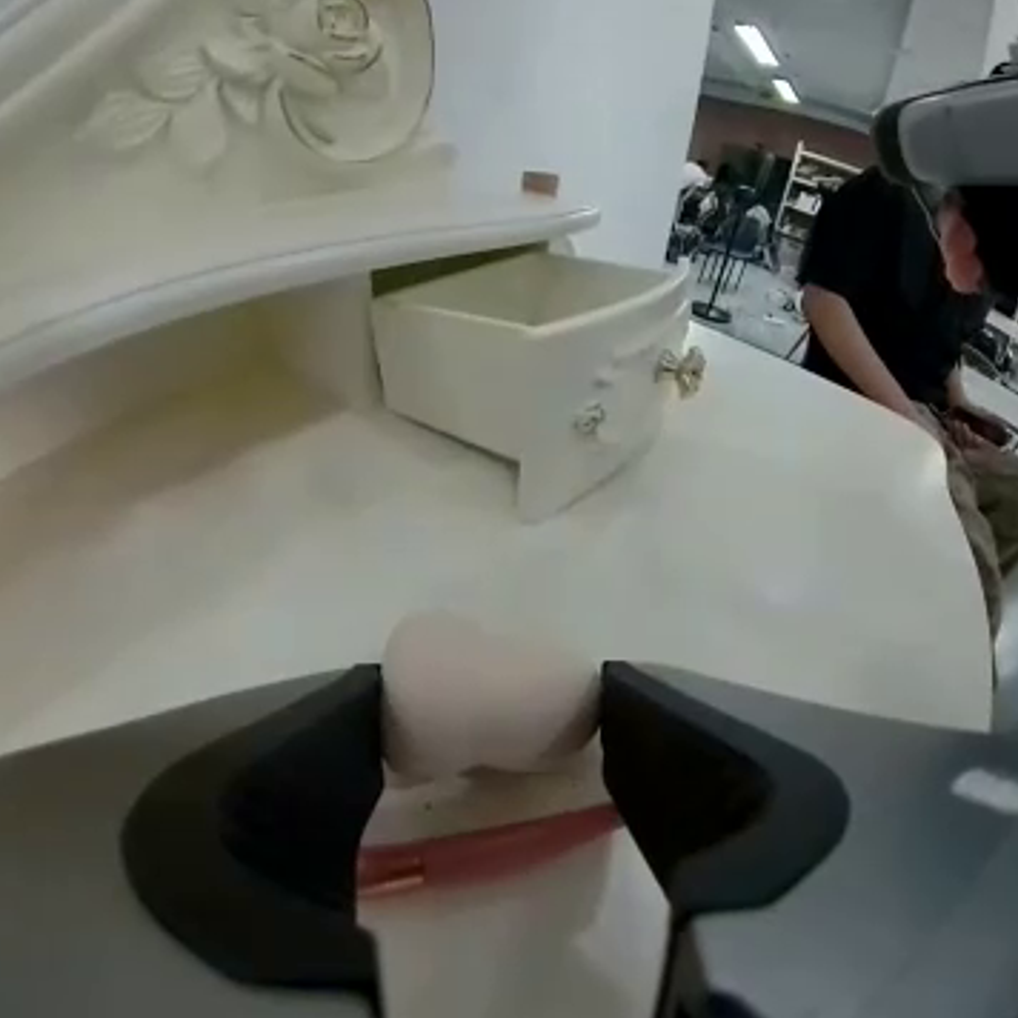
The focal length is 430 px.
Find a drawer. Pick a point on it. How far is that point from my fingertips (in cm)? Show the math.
Where the fingertips would meet: at (517, 665), depth ≈ 11.0 cm
Drawer: at (541, 361), depth ≈ 14.1 cm
Forward = object depth − fingertip depth = 14.1 − 11.0 = 3.1 cm
Right of the fingertips ≈ 1.0 cm
Down from the fingertips ≈ -8.8 cm
Straight-line distance = √(forward² + right² + down²) = √(3.1² + 1.0² + (-8.8)²) = 9.4 cm
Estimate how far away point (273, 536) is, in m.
0.15
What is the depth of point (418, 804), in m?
0.09
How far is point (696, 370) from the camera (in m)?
0.18
